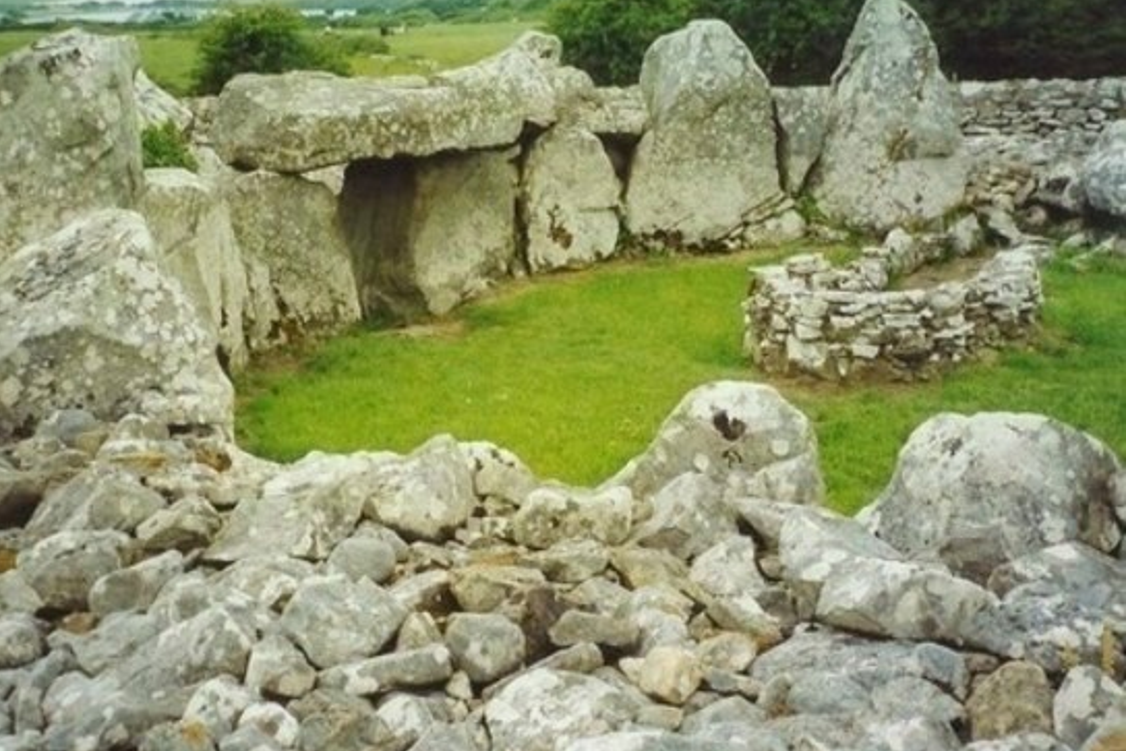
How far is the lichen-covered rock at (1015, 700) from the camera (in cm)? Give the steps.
Edge pixels: (966, 700), (1052, 700)
Physical span: about 23.4 cm
Apparent span = 1052 - 966 = 86 px
Focal length: about 1410 px
Distance = focal length * physical span / apparent span = 1410 * 23.4 / 86 = 383.7 cm
